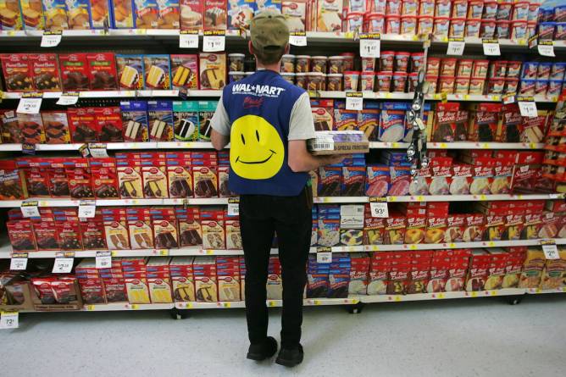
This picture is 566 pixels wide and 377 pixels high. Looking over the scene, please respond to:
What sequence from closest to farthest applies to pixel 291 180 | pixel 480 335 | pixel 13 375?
pixel 291 180 → pixel 13 375 → pixel 480 335

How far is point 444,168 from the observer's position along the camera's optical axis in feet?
7.76

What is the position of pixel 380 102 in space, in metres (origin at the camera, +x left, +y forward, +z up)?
(-0.73, 2.45, 0.65)

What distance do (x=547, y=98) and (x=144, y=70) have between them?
9.23 feet

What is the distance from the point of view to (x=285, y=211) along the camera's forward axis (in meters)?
1.69

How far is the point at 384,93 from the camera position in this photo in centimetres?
219

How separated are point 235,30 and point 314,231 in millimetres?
1447

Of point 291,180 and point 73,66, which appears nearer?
point 291,180

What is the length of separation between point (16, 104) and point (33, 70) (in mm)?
574

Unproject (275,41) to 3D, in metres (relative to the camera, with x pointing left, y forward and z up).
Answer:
(0.03, 1.49, 0.68)

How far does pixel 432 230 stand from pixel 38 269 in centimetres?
302

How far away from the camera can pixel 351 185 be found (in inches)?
91.6

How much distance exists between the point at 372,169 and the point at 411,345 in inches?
49.0

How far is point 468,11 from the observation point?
2170 millimetres

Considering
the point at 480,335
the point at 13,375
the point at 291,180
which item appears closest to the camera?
the point at 291,180

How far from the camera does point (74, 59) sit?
6.88 feet

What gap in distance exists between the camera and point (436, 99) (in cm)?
229

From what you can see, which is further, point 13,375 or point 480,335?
point 480,335

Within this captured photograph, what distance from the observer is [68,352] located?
2164mm

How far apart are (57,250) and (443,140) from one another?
289 cm

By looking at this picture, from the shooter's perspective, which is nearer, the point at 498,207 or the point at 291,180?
the point at 291,180

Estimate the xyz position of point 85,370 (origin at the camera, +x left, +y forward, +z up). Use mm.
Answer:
(1227, 2020, -1130)

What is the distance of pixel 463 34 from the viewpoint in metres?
2.18
